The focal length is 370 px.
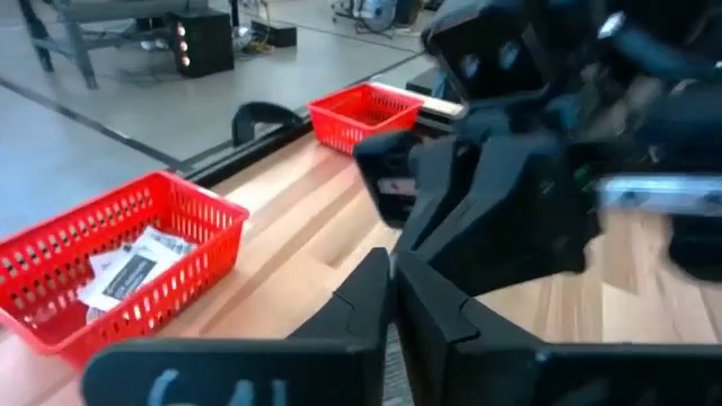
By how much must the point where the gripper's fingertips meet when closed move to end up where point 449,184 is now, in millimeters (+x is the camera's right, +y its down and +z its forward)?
(23, -28, 32)

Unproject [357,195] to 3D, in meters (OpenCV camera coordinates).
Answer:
(-0.008, -0.013, 0.431)

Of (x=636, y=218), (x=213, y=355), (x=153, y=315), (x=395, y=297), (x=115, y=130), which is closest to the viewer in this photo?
(x=213, y=355)

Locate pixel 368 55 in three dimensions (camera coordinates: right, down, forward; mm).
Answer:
(54, -1736, 4184)

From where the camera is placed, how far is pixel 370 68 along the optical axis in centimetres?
384.1

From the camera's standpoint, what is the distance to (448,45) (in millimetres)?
160

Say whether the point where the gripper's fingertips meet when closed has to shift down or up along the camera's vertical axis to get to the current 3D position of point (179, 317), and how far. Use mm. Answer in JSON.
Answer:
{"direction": "down", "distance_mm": 65}

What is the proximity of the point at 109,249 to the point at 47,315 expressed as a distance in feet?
0.207

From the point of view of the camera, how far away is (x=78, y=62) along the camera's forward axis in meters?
2.754

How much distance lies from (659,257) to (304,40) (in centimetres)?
460.8

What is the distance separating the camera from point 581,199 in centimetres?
13.2

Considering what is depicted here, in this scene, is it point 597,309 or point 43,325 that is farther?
point 597,309

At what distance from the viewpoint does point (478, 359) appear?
2.00 inches

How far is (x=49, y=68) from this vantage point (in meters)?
3.033

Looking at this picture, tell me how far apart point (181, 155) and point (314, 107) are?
1.931 meters

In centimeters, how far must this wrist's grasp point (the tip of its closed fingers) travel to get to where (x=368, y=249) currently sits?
24.8

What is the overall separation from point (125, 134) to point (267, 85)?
1.278 metres

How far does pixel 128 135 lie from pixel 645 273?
8.685 feet

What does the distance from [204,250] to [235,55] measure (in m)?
3.985

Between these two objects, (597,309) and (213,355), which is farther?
(597,309)

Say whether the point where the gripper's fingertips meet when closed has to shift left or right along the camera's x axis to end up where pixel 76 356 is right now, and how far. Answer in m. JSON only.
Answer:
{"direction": "left", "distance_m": 0.175}

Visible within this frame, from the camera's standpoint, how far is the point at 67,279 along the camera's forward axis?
0.282m

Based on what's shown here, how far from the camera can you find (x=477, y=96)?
168mm

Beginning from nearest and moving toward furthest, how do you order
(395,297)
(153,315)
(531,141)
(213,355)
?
(213,355)
(395,297)
(531,141)
(153,315)

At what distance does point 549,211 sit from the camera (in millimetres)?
134

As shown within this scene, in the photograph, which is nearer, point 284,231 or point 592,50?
point 592,50

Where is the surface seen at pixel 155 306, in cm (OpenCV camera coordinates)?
(-14.2, 6.7, 24.6)
